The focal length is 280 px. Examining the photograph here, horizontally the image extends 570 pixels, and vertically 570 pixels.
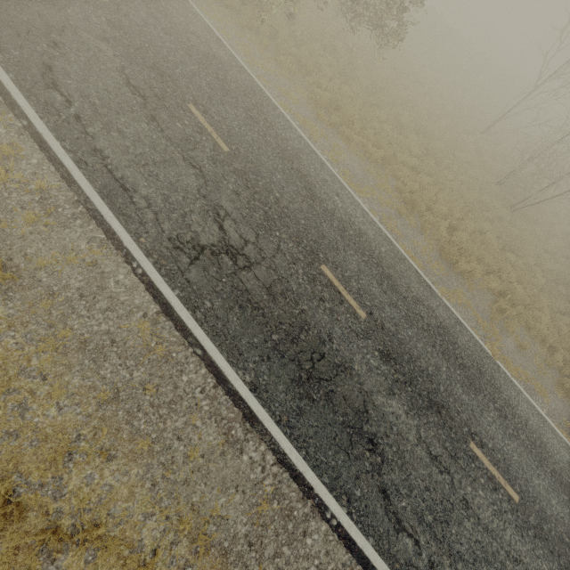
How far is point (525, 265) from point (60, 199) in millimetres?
18968

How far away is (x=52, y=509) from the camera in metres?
3.78

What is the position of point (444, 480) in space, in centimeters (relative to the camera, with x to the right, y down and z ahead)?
(359, 439, 640)

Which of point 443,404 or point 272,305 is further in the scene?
point 443,404

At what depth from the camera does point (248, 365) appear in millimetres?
5621

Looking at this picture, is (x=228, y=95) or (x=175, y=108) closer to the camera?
(x=175, y=108)

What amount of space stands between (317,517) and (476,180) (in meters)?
17.7

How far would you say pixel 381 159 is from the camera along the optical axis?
12.1 m

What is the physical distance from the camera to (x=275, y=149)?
29.3ft

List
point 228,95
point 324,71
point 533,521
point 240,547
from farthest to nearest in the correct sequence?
1. point 324,71
2. point 228,95
3. point 533,521
4. point 240,547

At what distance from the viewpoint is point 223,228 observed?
670cm

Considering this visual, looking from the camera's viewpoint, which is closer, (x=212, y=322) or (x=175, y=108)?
(x=212, y=322)

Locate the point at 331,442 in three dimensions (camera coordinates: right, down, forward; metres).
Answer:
(0.93, 3.13, 5.68)

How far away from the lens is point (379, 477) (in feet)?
19.0

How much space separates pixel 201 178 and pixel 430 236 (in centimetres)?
910

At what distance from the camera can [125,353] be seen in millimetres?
4930

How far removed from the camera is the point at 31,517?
12.1 ft

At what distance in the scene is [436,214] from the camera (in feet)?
40.9

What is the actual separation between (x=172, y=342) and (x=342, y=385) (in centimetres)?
370

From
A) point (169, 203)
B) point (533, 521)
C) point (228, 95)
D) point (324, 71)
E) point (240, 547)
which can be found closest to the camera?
point (240, 547)

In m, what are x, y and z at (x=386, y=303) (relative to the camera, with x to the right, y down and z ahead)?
(2.90, 0.52, 8.10)
